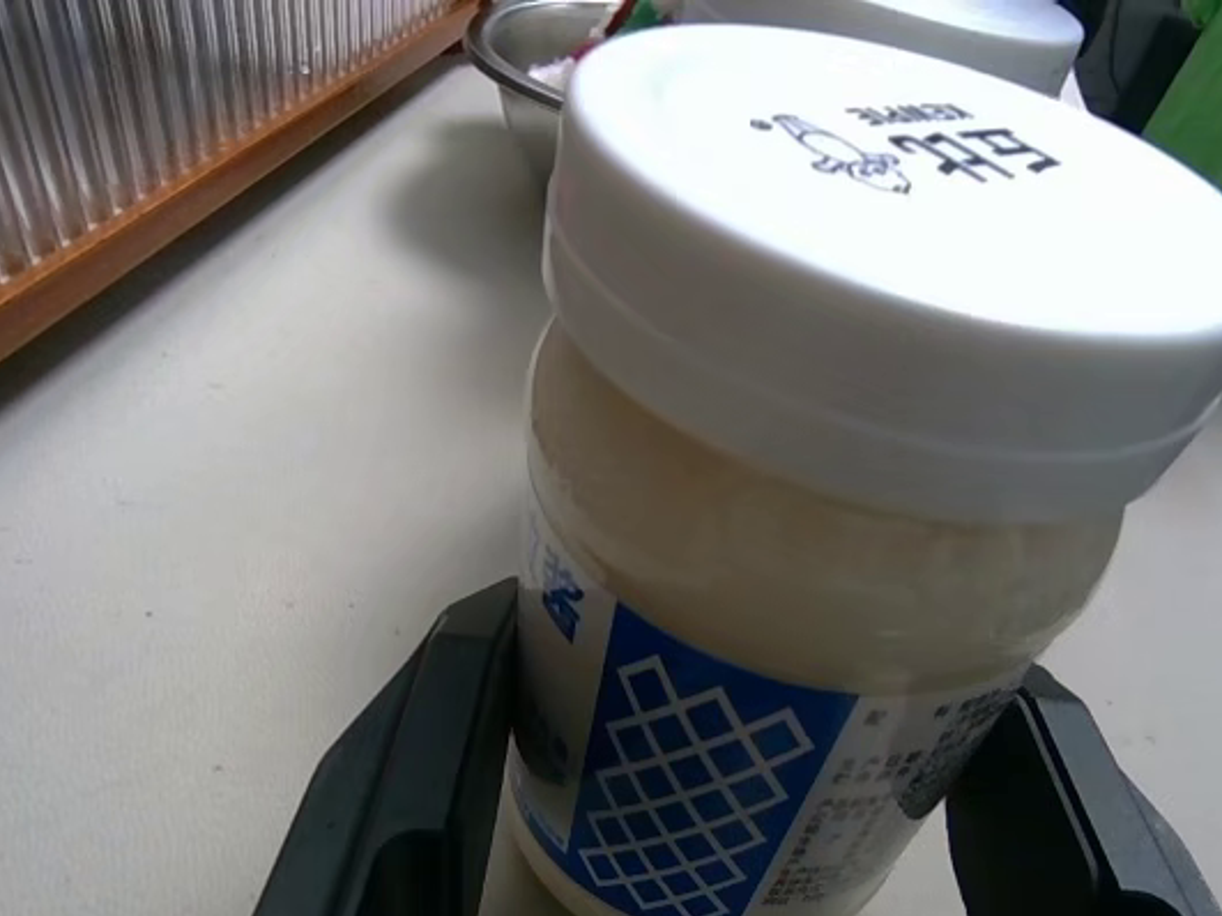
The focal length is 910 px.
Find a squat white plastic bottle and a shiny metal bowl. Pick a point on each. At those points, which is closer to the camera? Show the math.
Squat white plastic bottle: pixel (898, 316), depth ≈ 5.2 cm
Shiny metal bowl: pixel (525, 40), depth ≈ 27.8 cm
Comparison: 5.2 < 27.8
Closer to the camera: squat white plastic bottle
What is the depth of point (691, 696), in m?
0.073
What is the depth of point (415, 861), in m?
0.070
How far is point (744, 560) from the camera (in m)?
0.064
